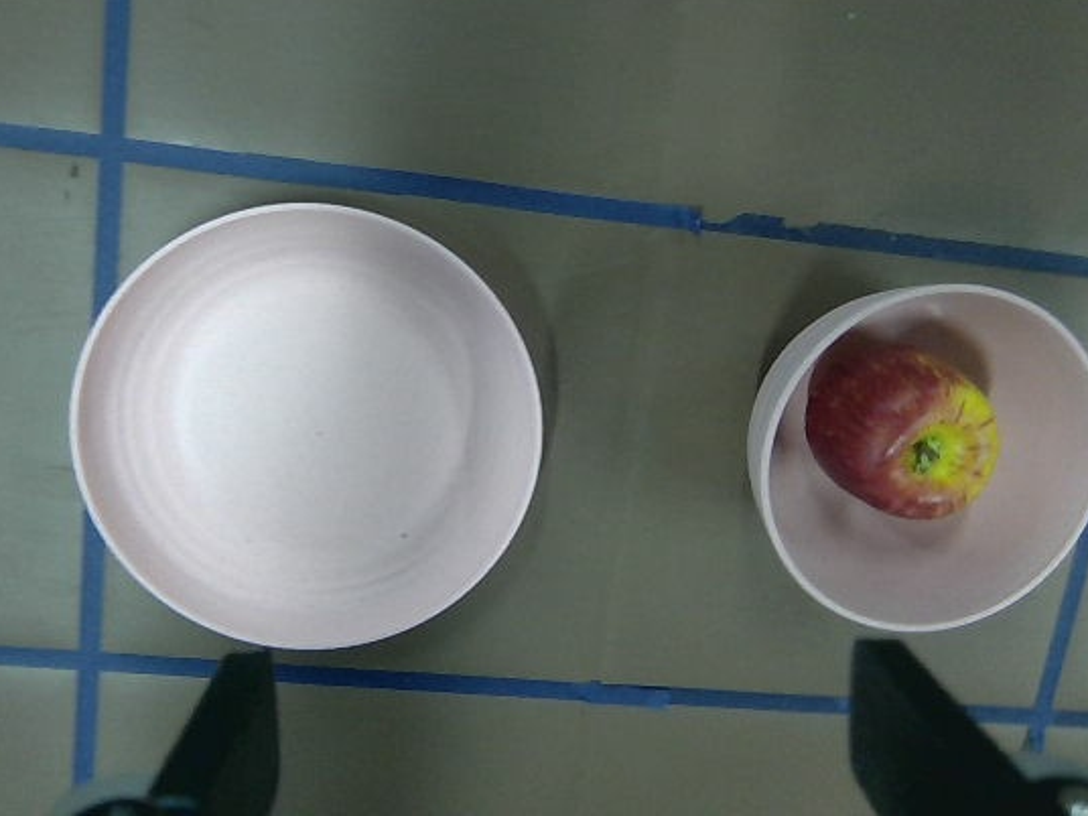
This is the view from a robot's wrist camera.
**If you swept your gaze across the photo from one side edge to the other, which edge, left or right, should you start from to reach the apple as early as possible?**
right

**If the image were rotated 180 degrees, which side would the bowl seen at (307, 394) be on, right or left?**
right

**Would a photo of the bowl seen at (307, 394) taken from the same distance as one of the apple show it smaller?**
no

**For a product photo, which of the apple or the bowl seen at (307, 394) would need the bigger light tent?**
the bowl

**After spinning the image half a turn, is the apple on the right-hand side?**
no

